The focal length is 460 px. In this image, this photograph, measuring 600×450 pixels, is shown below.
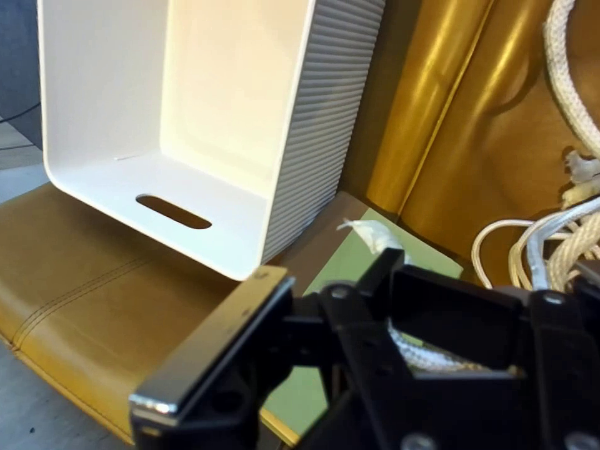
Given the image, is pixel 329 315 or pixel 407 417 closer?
pixel 407 417

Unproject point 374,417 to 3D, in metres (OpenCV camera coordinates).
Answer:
(0.012, 0.032, 0.075)

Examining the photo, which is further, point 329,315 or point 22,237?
point 22,237

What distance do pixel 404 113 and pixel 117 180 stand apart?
1.055 feet

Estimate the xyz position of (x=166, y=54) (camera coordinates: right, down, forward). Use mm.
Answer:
(-164, -211, 569)

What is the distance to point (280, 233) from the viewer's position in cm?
41.0

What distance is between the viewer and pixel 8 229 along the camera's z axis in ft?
1.639

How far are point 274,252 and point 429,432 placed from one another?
348mm

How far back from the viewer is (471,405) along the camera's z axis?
8.5 cm

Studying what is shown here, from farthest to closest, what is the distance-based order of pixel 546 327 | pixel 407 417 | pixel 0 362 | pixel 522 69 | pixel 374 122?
pixel 0 362
pixel 374 122
pixel 522 69
pixel 546 327
pixel 407 417

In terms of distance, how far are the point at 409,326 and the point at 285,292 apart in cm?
4.6

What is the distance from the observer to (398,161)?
467 mm

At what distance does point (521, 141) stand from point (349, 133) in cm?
15.9

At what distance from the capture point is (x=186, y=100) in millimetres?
592

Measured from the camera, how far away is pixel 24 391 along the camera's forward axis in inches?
21.31

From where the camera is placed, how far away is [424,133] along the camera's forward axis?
0.446 meters

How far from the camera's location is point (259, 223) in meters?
0.491

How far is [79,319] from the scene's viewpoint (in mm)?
428

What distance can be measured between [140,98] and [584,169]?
0.488 m

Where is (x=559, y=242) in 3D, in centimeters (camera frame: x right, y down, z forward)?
(23.7, 1.6, 41.3)

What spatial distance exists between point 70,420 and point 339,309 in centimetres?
54.6

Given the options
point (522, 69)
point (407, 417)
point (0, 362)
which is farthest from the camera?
point (0, 362)

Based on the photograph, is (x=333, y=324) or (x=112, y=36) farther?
(x=112, y=36)
